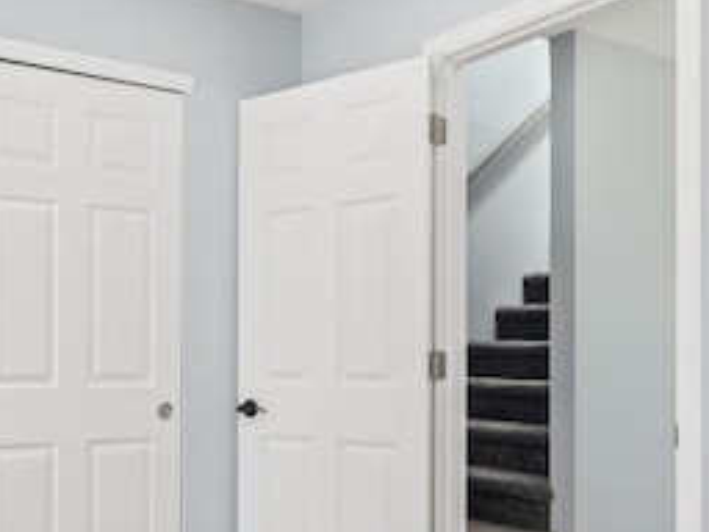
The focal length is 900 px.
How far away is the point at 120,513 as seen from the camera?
292 cm

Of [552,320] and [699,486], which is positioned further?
[552,320]

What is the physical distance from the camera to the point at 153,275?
10.1ft

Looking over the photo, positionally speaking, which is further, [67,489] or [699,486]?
[67,489]

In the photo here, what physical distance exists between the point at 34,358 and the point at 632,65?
9.18 feet

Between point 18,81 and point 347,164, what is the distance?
43.2 inches

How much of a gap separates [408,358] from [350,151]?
28.4 inches

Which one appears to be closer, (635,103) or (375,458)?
(375,458)

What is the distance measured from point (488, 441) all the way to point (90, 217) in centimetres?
211

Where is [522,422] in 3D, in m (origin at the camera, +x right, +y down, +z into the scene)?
(0.75, 0.73, 4.19)

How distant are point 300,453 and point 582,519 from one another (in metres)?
1.28

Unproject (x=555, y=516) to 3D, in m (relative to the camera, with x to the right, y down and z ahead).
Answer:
(0.80, 1.02, 3.68)

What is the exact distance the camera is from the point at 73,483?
2.82m

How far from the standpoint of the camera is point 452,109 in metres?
2.97

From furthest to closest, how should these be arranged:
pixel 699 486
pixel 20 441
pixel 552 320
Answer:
pixel 552 320
pixel 20 441
pixel 699 486

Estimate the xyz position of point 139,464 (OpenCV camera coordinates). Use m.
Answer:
(-0.74, 0.69, 2.98)

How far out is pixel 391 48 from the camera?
3.18 meters

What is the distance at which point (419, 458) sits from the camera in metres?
2.78

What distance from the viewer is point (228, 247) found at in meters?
3.28

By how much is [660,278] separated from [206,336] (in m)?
2.05

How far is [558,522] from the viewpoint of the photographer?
3661 millimetres

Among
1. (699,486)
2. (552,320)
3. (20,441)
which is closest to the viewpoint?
(699,486)

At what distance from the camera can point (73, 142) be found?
292 centimetres
